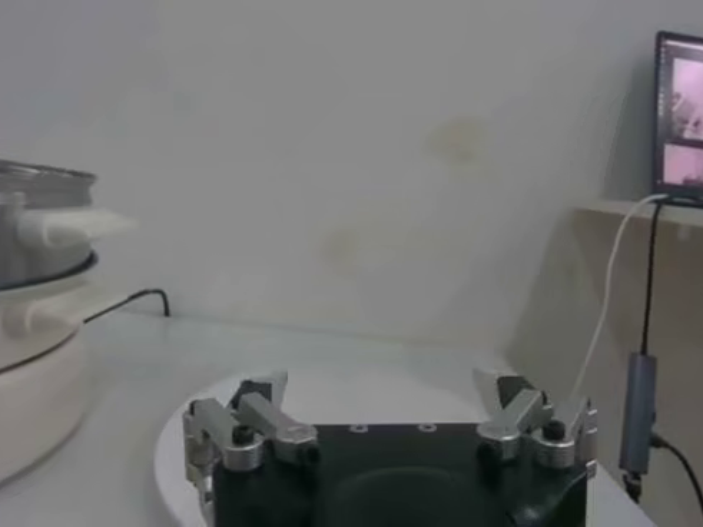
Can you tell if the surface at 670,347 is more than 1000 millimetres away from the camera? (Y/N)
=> N.
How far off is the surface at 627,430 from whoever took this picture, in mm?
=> That's 486 millimetres.
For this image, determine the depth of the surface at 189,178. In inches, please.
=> Roughly 28.2 inches from the viewpoint.
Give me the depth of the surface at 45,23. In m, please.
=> It's roughly 0.671 metres from the lens.
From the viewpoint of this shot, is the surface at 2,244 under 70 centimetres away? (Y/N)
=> Y.
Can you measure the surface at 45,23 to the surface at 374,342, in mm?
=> Somewhere around 658 millimetres.
